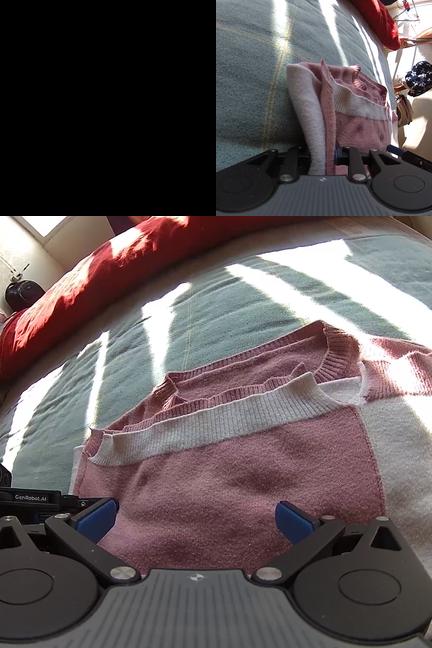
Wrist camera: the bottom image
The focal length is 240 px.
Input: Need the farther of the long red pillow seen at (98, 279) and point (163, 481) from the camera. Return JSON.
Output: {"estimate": "long red pillow seen at (98, 279)"}
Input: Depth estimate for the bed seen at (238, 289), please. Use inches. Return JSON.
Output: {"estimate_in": 14.1}
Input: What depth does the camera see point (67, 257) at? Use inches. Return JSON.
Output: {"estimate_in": 64.3}
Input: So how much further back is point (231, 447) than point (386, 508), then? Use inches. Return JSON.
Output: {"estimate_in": 2.7}
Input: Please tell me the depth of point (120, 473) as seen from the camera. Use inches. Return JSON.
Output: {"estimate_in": 10.0}
